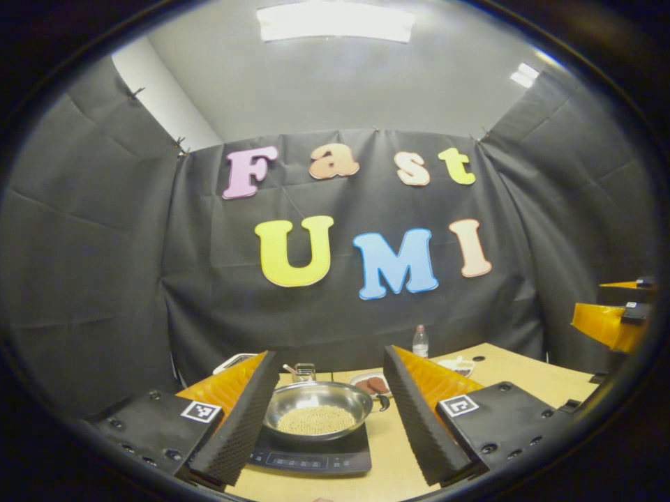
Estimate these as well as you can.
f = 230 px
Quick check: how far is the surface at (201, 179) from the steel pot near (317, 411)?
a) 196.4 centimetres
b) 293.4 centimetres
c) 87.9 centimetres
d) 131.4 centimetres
d) 131.4 centimetres
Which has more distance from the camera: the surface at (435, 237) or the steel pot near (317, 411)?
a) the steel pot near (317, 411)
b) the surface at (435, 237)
b) the surface at (435, 237)
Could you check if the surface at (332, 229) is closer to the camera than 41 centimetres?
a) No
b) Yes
a) No
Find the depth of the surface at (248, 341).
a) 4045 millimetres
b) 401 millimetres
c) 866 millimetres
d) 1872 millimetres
c) 866 millimetres
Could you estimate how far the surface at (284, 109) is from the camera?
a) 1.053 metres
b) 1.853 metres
b) 1.853 metres
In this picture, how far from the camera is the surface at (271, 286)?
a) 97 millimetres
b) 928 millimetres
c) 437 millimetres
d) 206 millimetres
b) 928 millimetres
